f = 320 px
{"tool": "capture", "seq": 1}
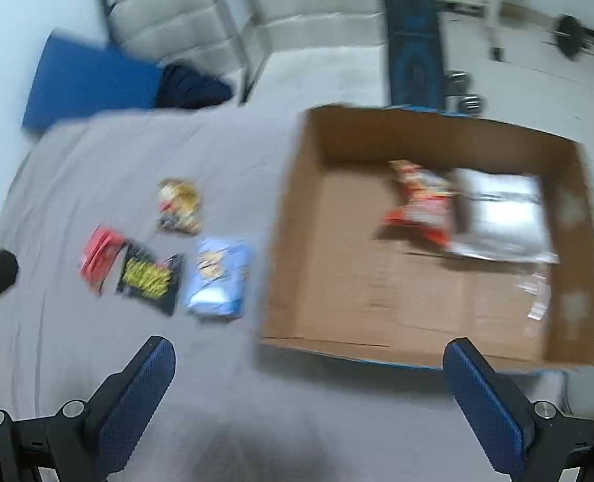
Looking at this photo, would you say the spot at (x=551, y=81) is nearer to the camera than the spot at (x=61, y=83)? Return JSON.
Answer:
{"estimate": false}
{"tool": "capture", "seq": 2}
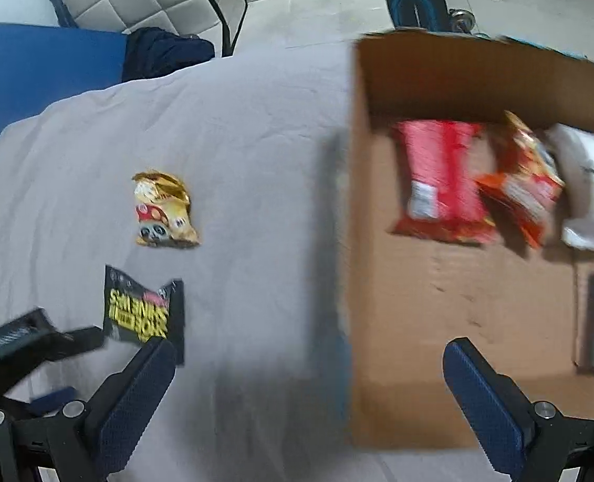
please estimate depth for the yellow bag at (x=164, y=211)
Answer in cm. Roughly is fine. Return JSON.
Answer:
{"estimate_cm": 28}
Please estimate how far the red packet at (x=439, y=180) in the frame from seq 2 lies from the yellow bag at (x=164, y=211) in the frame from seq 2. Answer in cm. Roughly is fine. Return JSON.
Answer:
{"estimate_cm": 24}
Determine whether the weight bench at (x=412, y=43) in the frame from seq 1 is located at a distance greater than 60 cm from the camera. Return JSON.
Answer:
{"estimate": true}
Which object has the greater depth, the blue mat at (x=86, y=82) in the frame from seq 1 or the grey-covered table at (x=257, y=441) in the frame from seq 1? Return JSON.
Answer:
{"estimate": "blue mat"}
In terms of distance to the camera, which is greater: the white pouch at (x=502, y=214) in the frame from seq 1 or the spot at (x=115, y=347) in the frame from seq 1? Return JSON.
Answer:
{"estimate": "spot at (x=115, y=347) in the frame from seq 1"}
